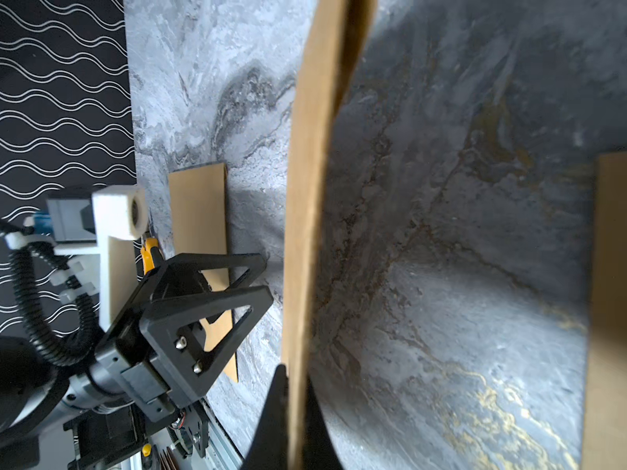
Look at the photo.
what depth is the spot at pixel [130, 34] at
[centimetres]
47.1 centimetres
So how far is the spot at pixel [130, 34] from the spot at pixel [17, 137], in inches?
11.1 inches
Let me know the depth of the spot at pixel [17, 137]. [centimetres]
44.9 centimetres
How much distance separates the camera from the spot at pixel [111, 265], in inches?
6.0 inches
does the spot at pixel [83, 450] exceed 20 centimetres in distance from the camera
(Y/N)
Y
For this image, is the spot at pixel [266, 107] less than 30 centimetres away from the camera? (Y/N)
Y
